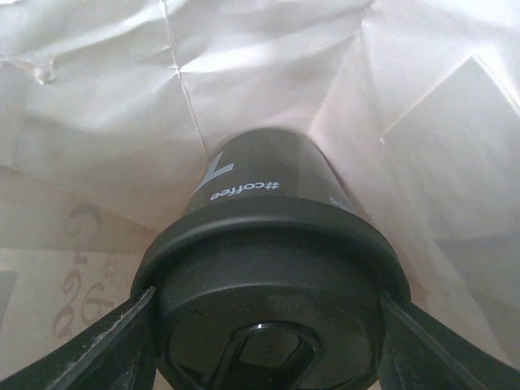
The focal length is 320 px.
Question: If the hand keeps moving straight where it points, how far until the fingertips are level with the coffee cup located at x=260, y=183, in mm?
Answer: 19

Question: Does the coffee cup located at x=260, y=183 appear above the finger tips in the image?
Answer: yes

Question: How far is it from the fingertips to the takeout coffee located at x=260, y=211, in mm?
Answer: 33

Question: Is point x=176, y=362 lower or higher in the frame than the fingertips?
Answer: lower

